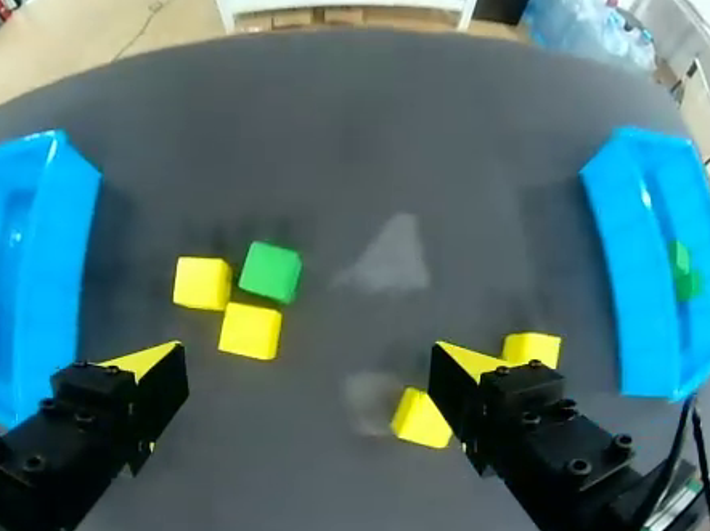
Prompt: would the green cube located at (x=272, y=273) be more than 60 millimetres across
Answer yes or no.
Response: No.

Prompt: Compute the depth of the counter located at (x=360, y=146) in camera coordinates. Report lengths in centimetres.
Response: ~25.9 centimetres.

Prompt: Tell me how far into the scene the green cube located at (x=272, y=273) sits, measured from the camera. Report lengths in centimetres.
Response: ~20.0 centimetres.

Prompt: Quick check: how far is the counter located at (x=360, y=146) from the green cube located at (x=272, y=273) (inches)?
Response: ~4.9 inches.

